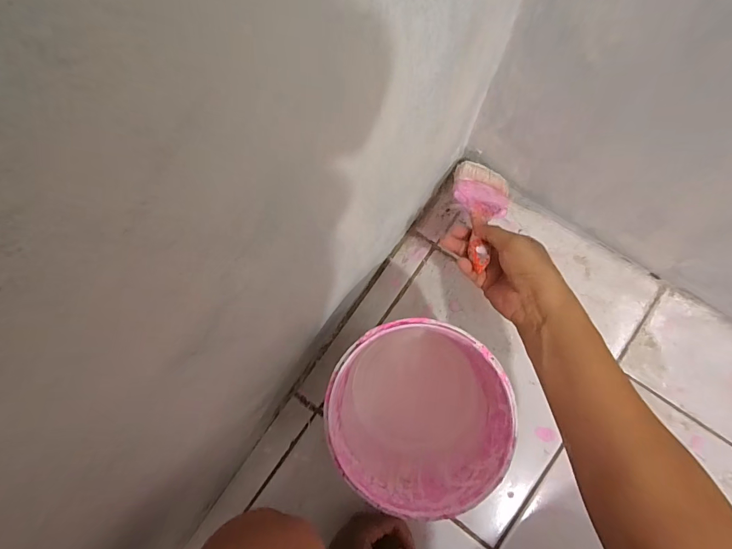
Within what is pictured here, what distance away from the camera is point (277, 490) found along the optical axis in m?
0.543

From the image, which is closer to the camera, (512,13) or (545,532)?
(512,13)

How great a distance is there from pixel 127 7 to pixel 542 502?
83.5cm

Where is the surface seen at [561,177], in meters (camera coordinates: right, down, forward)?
(0.246, -0.122, 0.473)

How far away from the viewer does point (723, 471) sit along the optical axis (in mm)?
496

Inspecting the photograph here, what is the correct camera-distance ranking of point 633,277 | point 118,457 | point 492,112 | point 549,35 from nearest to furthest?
point 118,457, point 549,35, point 492,112, point 633,277

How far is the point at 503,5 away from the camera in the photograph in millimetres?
276

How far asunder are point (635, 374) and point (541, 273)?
0.296m

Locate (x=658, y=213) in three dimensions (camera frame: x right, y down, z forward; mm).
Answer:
(339, -70, 435)

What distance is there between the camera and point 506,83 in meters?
0.392

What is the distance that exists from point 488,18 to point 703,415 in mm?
595

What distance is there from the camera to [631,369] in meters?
0.527

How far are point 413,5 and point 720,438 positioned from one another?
0.664 metres

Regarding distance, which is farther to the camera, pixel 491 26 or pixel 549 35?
pixel 549 35

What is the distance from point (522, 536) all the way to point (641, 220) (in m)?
0.567

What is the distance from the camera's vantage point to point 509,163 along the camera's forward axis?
51.6cm

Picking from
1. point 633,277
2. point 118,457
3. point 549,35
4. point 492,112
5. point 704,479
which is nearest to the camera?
point 118,457

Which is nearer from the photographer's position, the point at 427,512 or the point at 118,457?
the point at 118,457

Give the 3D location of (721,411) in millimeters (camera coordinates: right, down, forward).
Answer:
(494, 191, 521)

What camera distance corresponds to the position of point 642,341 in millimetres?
526

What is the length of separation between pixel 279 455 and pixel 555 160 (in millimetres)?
552

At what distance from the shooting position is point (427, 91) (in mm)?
251

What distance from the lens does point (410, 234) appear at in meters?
0.581
